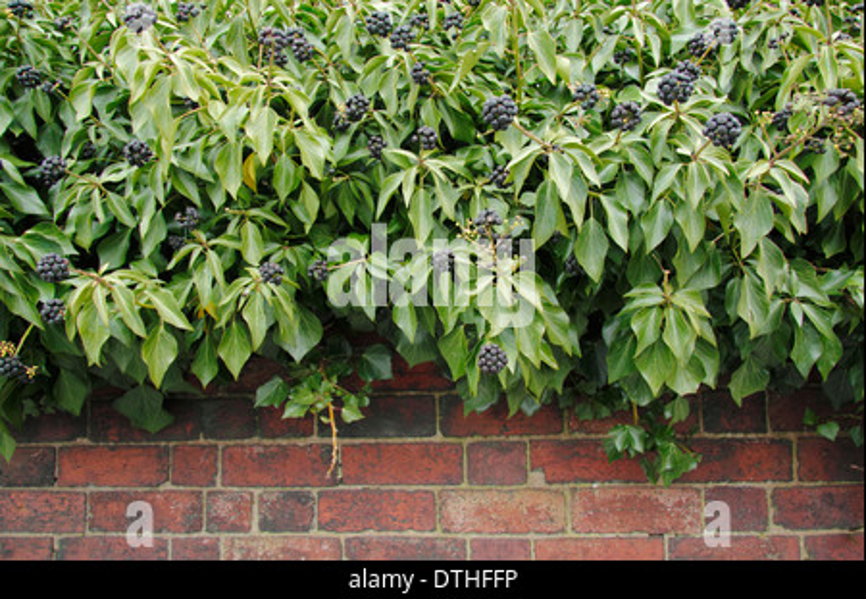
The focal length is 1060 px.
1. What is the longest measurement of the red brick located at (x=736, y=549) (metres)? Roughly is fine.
About 0.22 m
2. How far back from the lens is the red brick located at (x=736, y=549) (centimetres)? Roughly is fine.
About 183 cm
